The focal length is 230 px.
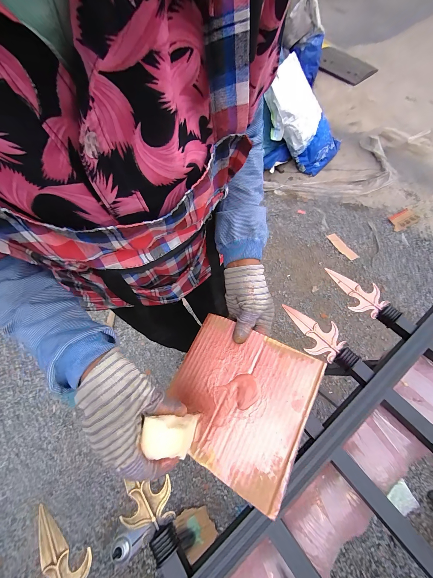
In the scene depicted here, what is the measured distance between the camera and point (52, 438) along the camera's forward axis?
3.114ft

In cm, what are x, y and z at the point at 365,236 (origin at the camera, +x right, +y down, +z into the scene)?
(91.7, -32.3, 142.4)

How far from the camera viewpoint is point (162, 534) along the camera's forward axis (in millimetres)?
329

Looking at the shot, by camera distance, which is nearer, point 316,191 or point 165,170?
point 165,170

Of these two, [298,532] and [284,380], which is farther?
[298,532]

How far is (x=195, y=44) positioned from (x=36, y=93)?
4.11 inches

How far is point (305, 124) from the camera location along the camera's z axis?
1.592 m

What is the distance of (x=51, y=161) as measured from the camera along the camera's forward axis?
129mm

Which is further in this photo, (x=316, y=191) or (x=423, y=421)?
(x=316, y=191)

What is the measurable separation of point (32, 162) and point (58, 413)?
1.198 m

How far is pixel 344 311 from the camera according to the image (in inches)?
45.74

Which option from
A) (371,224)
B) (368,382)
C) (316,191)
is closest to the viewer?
(368,382)

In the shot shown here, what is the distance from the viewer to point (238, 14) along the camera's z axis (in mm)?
141

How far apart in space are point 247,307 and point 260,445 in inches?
6.64

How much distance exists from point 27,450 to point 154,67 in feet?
4.356

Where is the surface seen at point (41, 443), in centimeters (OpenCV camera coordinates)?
(-71.1, 62.8, 94.3)

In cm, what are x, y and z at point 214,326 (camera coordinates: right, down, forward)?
(-0.4, 5.8, 35.3)

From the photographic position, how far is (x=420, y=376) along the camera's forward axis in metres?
0.423

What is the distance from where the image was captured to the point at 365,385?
40.5 cm

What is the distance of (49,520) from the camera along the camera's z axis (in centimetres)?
34.9

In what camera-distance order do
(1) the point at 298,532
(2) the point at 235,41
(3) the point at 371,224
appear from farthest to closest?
1. (3) the point at 371,224
2. (1) the point at 298,532
3. (2) the point at 235,41

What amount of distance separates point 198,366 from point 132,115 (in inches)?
11.60

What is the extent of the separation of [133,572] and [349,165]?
2315 mm
